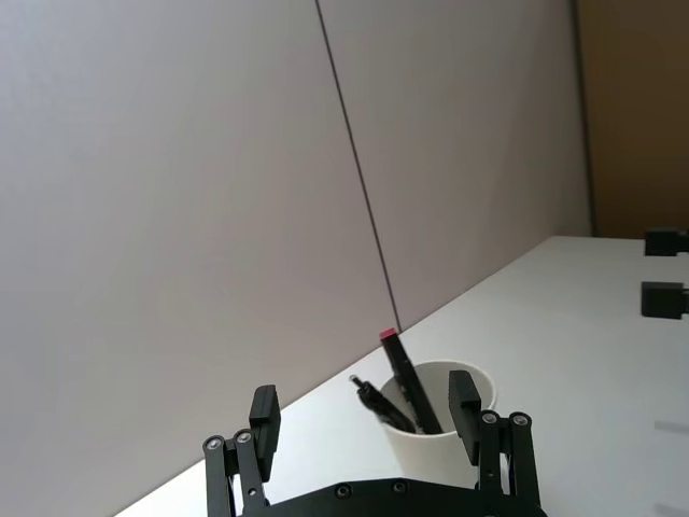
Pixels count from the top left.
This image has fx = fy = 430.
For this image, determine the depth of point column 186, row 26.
Approximately 0.421 m.
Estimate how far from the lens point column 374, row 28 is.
Around 0.552 m.
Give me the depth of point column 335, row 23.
About 0.520 m from the camera.
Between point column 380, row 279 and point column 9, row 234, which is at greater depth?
It's point column 380, row 279.
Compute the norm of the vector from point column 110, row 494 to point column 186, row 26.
Roughly 0.467 m.
